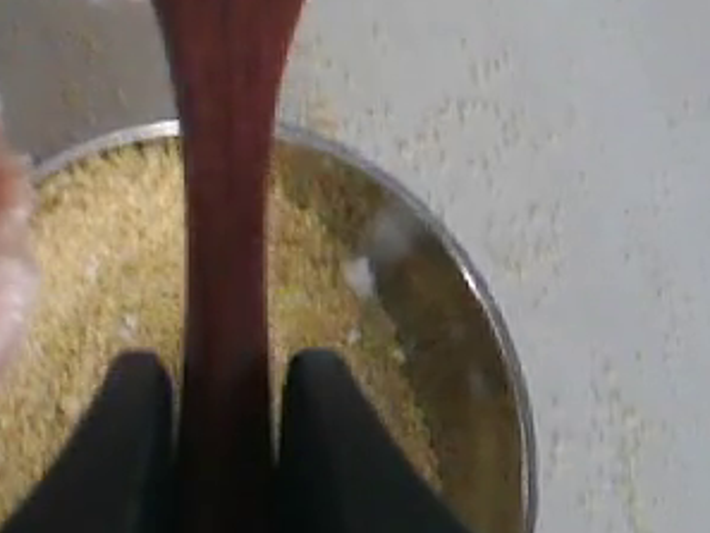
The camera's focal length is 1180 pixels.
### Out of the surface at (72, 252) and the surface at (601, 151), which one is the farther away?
The surface at (601, 151).

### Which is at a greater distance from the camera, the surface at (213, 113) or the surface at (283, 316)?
The surface at (283, 316).

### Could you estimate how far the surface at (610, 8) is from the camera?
349 mm.

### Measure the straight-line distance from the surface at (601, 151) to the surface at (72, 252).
167 mm.

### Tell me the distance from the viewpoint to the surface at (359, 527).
87 mm.

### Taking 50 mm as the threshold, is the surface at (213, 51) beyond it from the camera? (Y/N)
Y.

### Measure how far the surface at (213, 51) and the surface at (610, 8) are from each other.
264 mm.

